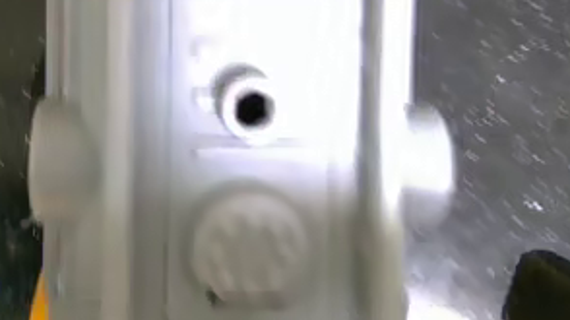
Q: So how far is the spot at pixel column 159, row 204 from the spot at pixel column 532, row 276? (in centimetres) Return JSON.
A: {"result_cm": 6.0}
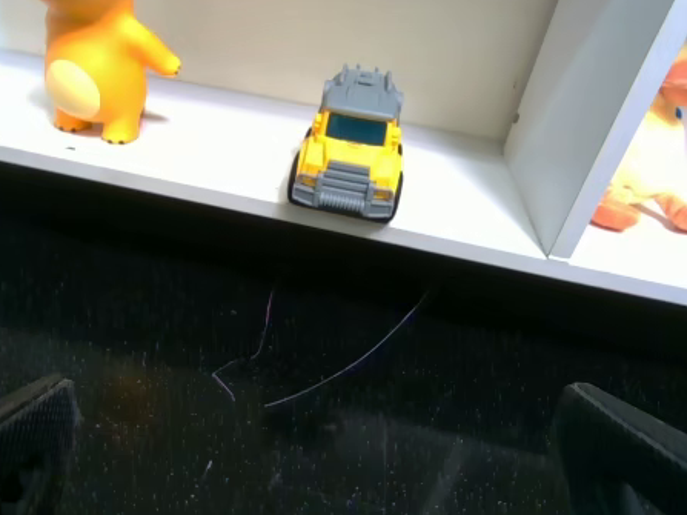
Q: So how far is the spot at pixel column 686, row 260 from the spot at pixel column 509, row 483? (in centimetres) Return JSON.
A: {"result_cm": 18.2}
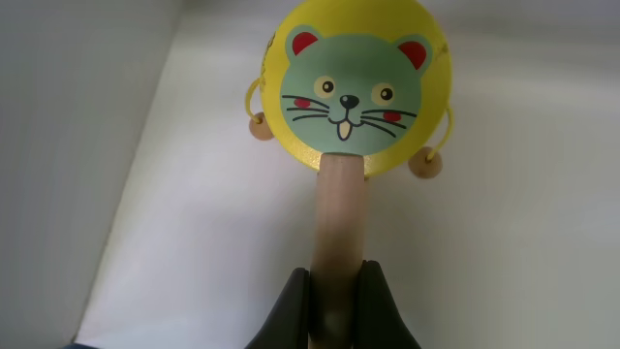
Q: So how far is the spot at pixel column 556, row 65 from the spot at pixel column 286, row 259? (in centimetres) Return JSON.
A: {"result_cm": 15.0}
